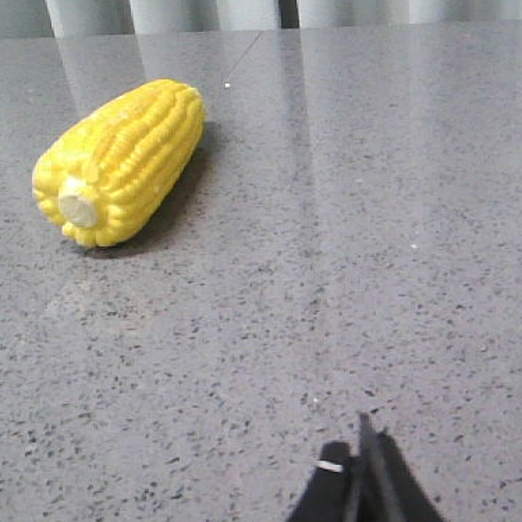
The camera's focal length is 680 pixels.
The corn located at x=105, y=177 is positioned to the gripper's left.
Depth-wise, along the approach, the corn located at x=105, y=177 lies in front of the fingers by 7.5 inches.
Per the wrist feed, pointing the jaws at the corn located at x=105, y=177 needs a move up.
